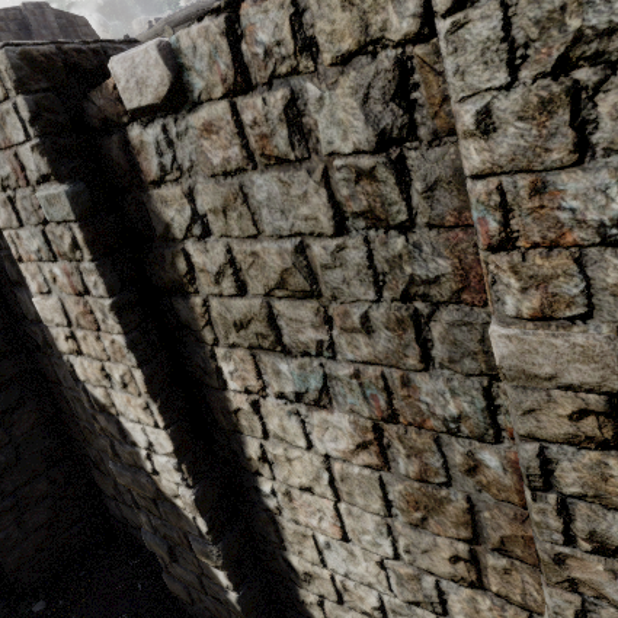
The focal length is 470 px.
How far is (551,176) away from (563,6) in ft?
1.94

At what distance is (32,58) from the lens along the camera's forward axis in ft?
10.6

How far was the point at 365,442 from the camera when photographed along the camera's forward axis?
3638mm

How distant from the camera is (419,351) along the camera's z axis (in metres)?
2.98

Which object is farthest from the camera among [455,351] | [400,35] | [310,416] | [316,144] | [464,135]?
[310,416]

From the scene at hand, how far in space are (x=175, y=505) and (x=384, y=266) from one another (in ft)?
11.6

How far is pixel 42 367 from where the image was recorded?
20.5 feet

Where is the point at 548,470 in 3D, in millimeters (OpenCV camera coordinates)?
(1180, 775, 2433)

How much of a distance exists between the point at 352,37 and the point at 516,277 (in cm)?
143

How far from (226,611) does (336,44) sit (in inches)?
222

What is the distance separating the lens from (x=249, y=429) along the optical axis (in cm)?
436

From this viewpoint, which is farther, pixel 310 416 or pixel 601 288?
pixel 310 416

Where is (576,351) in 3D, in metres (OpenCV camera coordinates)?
(1.14, 0.17, 2.04)

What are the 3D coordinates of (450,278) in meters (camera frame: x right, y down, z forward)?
(0.79, -0.18, 2.62)

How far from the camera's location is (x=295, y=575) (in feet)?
16.8

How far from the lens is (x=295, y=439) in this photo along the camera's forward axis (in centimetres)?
407

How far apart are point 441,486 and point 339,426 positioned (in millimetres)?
808

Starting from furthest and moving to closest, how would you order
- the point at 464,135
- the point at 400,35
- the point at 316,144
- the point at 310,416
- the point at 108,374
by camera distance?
the point at 108,374, the point at 310,416, the point at 316,144, the point at 400,35, the point at 464,135

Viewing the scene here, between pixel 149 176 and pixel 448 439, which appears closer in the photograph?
pixel 448 439

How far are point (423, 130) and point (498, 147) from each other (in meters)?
0.58

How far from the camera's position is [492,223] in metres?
1.96

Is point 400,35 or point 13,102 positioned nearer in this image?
point 400,35

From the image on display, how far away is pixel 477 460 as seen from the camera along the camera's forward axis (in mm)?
3161
